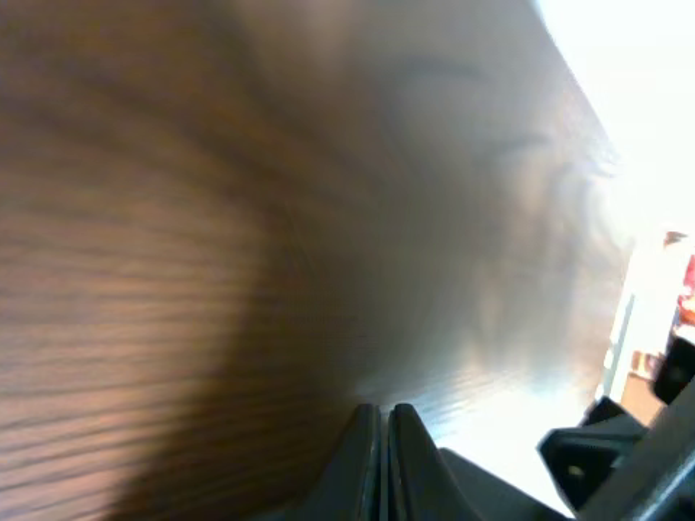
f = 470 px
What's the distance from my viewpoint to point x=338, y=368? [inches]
8.4 inches

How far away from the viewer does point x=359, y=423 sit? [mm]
84 millimeters

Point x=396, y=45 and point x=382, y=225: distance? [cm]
7.6 centimeters

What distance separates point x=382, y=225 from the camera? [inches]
8.4 inches

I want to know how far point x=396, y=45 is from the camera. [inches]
7.6 inches

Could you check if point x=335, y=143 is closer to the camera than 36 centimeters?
yes

